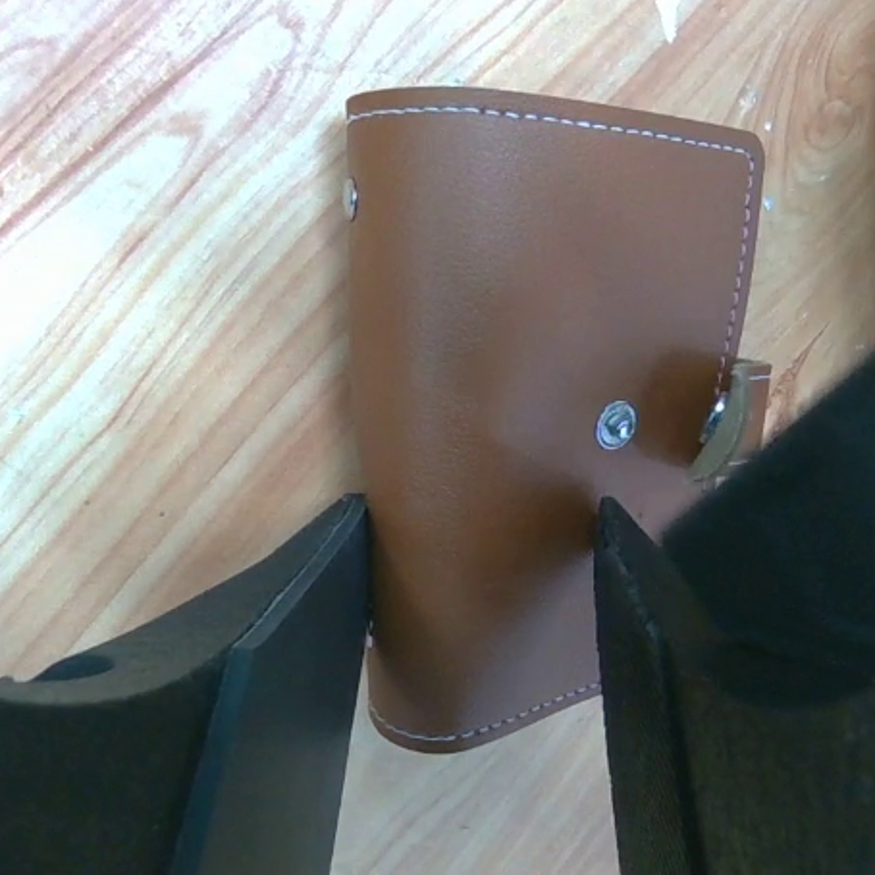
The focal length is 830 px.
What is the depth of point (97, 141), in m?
0.126
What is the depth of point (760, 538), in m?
0.079
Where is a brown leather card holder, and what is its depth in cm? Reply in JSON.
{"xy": [554, 214], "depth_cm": 12.9}
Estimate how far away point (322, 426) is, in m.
0.148
